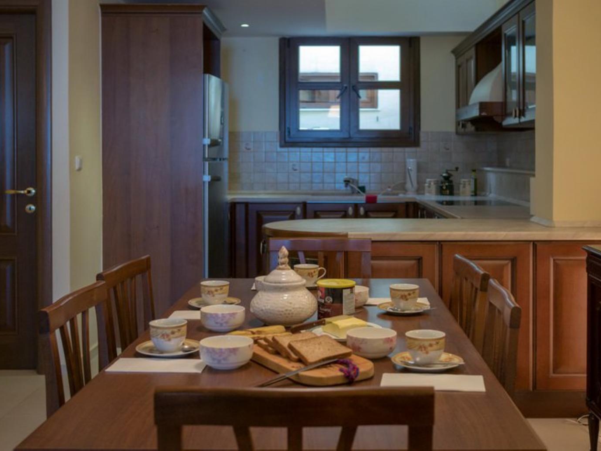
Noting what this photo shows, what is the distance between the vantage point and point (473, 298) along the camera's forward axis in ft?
7.47

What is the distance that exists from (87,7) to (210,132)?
111 cm

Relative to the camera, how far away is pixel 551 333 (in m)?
3.60

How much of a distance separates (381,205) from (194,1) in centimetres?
222

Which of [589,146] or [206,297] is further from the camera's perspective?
[589,146]

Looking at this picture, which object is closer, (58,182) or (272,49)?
(58,182)

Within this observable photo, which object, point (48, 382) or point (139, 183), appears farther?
point (139, 183)

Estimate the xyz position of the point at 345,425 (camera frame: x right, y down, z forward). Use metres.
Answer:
(0.06, 0.26, 1.02)

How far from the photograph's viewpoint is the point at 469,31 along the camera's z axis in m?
6.79

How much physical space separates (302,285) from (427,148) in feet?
17.3

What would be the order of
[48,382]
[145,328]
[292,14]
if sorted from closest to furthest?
[48,382], [145,328], [292,14]

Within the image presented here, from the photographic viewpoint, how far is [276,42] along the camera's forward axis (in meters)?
7.07

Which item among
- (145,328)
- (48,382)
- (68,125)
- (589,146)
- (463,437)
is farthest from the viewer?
(68,125)

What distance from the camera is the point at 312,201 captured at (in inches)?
257

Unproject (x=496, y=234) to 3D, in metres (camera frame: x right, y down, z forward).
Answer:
(0.90, 0.04, 3.61)

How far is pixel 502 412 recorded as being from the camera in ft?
4.60

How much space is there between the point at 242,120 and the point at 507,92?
277 centimetres

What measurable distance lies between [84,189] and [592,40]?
2.96 meters

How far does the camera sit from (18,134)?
449 cm

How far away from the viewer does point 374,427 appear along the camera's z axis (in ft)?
4.34

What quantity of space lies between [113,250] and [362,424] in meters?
4.39

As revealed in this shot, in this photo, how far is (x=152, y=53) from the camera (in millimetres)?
5212

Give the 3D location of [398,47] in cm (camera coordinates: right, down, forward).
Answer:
(88, -160, 708)
